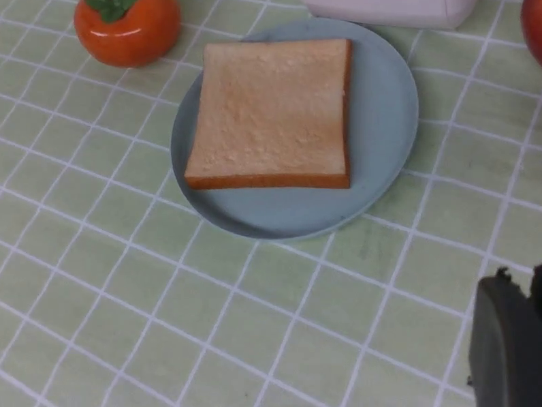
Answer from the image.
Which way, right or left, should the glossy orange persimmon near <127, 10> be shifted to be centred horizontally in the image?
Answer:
right
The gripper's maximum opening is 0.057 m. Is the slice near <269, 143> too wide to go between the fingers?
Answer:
yep
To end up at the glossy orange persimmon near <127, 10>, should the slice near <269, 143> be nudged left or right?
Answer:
left
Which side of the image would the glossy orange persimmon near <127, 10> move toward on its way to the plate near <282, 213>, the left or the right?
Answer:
right
